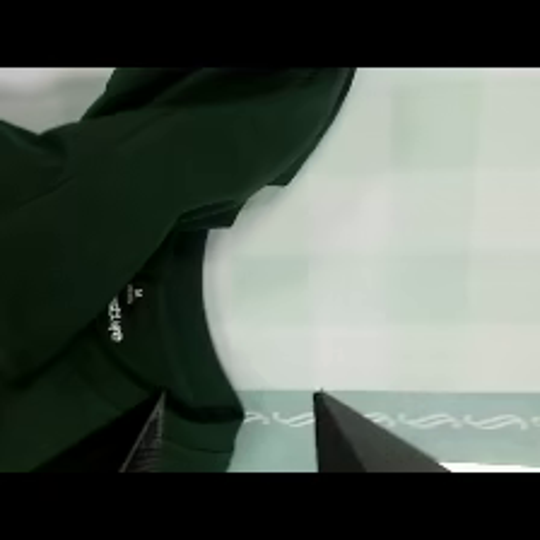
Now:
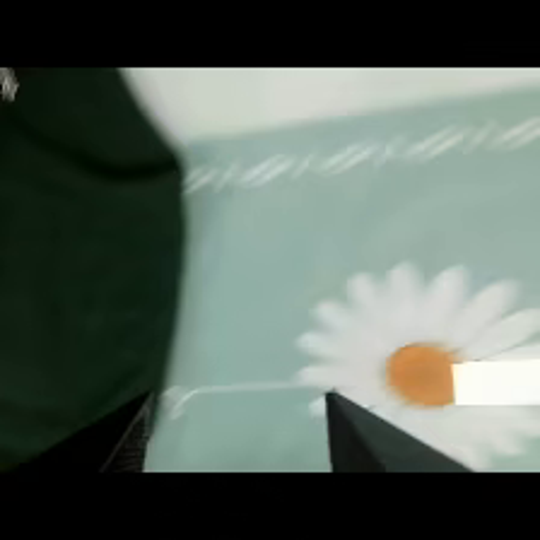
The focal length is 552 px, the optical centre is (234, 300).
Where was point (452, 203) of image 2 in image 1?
[437, 444]
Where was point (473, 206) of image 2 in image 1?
[453, 448]
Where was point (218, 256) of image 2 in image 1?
[249, 458]
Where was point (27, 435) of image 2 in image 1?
out of view
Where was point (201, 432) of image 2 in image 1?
out of view
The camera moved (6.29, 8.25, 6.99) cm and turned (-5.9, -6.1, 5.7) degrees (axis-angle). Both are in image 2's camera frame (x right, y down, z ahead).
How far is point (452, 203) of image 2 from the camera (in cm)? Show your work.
In image 1: (437, 444)
Lens distortion: small
Without the rotation = (437, 444) rotated by (5.9, 6.1, -5.7) degrees = (513, 366)
Parallax in y = 366 - 203 = 163 px
Pixels from centre = 366 - 300 = 66 px
Depth = (focal length × move down - pixels from centre × move ahead) / parallax = (552 × 8.25 - 66 × 6.99) / 163 = (4554 - 461.34) / 163 = 4092.66 / 163 = 25.1 cm
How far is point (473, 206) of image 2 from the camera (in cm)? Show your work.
In image 1: (453, 448)
Lens distortion: small
Without the rotation = (453, 448) rotated by (5.9, 6.1, -5.7) degrees = (530, 369)
Parallax in y = 369 - 206 = 163 px
Pixels from centre = 369 - 300 = 69 px
Depth = (focal length × move down - pixels from centre × move ahead) / parallax = (552 × 8.25 - 69 × 6.99) / 163 = (4554 - 482.31) / 163 = 4071.69 / 163 = 25.0 cm
